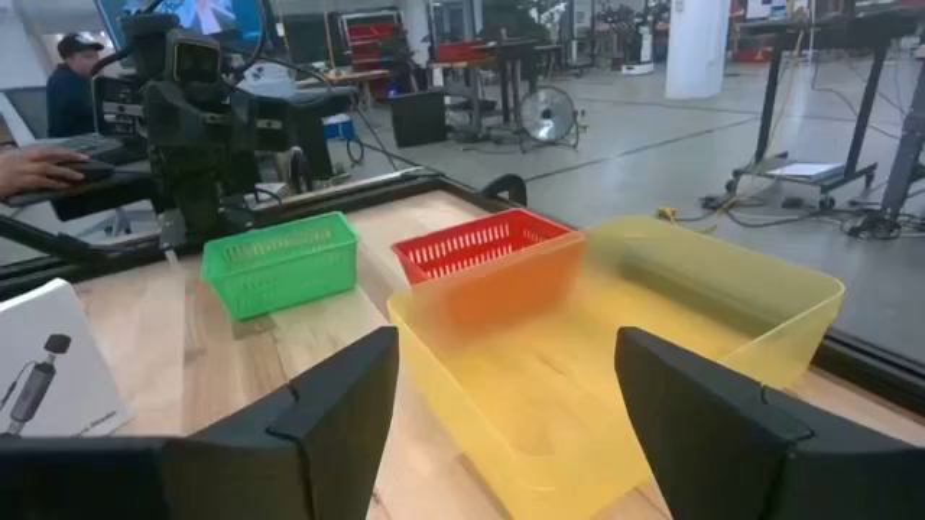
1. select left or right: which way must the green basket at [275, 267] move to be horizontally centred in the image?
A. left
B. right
B. right
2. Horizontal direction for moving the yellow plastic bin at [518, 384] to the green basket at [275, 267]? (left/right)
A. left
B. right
A. left
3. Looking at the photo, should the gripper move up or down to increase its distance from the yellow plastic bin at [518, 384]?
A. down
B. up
B. up
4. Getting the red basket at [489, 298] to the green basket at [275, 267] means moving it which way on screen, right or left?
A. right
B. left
B. left
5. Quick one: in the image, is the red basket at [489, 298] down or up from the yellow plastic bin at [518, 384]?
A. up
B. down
A. up
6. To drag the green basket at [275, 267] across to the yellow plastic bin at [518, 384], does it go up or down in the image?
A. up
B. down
B. down
